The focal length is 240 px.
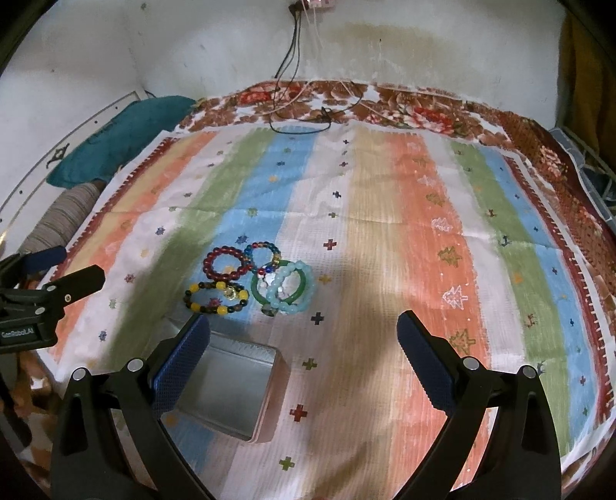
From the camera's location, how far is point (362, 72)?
713mm

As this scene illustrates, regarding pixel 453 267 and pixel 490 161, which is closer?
pixel 453 267

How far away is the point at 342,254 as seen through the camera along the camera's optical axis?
0.33m

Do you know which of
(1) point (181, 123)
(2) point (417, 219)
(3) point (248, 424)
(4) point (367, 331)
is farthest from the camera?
(1) point (181, 123)

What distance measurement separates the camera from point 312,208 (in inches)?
15.76

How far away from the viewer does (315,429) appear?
189 millimetres

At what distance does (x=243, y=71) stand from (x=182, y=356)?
1105mm

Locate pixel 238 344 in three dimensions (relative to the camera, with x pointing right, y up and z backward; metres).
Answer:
(-0.070, -0.094, -0.218)

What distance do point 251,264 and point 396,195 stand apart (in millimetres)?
285

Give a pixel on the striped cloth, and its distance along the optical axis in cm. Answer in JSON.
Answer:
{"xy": [404, 215], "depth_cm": 37.5}

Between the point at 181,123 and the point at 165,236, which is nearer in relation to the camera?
the point at 165,236

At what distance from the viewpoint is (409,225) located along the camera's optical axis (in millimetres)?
360

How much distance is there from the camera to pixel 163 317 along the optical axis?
0.923ft

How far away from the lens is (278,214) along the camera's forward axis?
0.40 meters

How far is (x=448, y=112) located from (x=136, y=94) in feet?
4.78

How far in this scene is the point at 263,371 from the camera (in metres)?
0.24

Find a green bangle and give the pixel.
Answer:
[280, 284]

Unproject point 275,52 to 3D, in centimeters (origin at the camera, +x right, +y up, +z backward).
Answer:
(-13.1, 80.5, -70.4)

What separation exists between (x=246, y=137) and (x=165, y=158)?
0.28 metres
